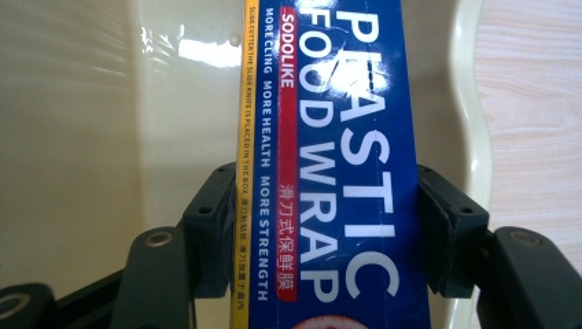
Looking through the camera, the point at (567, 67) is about 26.6 centimetres away.
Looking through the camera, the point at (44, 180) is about 12.2 centimetres away.
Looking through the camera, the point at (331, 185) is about 8.1 centimetres away.
